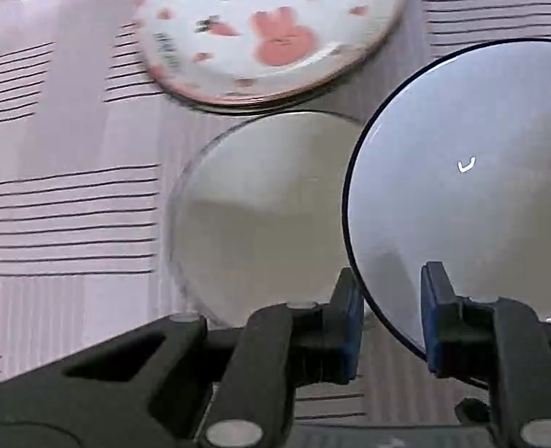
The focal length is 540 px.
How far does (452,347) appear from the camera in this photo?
3.67 inches

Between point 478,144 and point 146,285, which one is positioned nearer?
point 478,144

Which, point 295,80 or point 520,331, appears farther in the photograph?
point 295,80

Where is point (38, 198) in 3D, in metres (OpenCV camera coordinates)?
(-0.185, -0.015, 0.388)

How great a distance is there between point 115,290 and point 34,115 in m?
0.181

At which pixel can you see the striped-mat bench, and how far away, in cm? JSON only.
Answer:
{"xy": [23, 156], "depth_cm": 40.6}

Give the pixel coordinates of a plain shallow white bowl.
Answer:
(260, 206)

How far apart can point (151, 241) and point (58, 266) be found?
76mm

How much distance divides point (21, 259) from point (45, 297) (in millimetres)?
39

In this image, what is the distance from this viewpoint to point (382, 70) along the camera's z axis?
1.183ft

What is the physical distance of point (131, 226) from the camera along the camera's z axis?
0.360 meters

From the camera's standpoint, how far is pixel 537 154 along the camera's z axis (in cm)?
16.0

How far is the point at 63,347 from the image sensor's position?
0.341 m

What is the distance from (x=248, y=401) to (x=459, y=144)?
12.2 cm

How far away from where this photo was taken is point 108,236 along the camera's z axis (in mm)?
361

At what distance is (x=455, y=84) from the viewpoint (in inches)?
6.40

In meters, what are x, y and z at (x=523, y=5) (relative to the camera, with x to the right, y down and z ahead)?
(0.187, -0.168, 0.358)

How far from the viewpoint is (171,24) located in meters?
0.380

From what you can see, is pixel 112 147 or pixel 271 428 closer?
pixel 271 428

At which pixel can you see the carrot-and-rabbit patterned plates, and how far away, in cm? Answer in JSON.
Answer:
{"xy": [274, 26], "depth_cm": 36.8}
